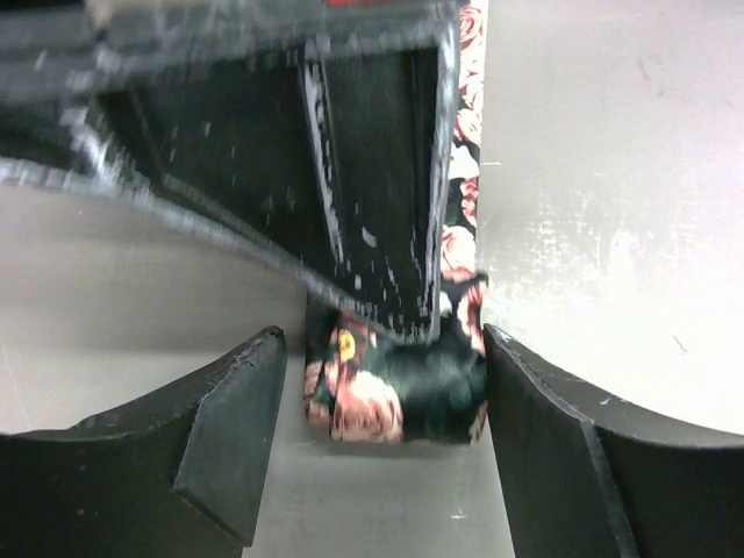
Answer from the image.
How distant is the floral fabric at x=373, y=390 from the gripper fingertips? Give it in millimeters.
36
